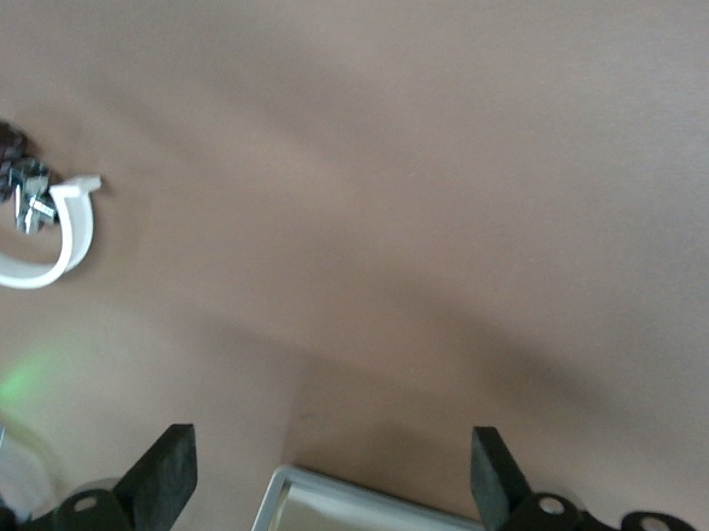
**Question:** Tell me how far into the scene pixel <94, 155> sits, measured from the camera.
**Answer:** Somewhere near 35cm.

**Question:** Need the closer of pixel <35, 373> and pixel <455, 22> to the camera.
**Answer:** Pixel <455, 22> is closer to the camera.

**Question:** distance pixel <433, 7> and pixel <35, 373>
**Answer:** It's about 53cm.

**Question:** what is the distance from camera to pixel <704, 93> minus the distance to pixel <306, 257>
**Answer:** Close to -11cm.

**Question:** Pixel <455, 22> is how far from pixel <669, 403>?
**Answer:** They're about 32cm apart.

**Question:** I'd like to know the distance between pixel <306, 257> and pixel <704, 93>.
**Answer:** That's roughly 26cm.

